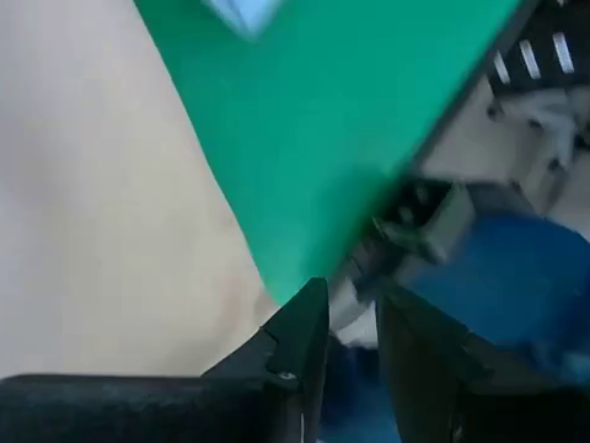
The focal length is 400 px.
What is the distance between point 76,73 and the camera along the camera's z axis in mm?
157

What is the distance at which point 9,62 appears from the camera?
144mm

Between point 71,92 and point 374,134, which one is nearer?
point 71,92

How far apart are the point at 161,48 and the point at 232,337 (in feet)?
0.476

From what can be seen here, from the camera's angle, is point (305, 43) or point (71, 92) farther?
point (305, 43)

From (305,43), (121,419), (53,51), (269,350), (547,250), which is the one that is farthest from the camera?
(547,250)

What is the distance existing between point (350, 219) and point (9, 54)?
185 mm

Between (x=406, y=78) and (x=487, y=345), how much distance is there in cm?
23.4

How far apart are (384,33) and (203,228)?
0.167 meters

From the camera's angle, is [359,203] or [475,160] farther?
[475,160]

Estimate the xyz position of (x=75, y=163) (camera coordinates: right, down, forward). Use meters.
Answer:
(-0.088, -0.023, 0.161)

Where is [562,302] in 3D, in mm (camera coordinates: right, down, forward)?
(412, 124, 599)

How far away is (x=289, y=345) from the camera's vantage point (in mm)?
67

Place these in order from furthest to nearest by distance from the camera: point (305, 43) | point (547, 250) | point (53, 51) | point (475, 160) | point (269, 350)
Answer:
point (475, 160)
point (547, 250)
point (305, 43)
point (53, 51)
point (269, 350)

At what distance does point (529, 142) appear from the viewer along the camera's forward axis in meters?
1.993

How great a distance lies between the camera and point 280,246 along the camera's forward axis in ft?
0.741

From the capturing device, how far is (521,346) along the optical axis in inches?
23.78

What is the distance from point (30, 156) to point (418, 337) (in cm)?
15.4

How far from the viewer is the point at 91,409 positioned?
0.036 m

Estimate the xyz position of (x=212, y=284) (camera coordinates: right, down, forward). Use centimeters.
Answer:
(-4.2, 3.2, 20.2)

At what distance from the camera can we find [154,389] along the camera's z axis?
0.116 feet

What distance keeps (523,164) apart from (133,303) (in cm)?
217.4

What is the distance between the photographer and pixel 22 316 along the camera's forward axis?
157 millimetres
